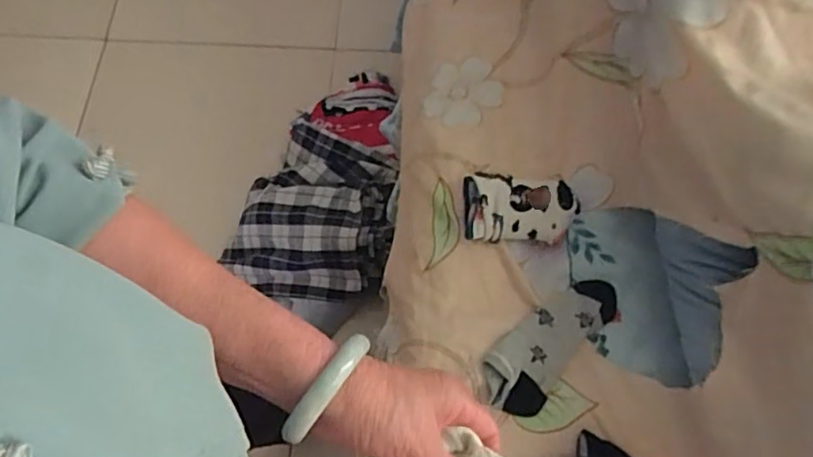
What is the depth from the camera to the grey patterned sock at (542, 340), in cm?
70.9
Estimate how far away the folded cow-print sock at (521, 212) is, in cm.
76.3
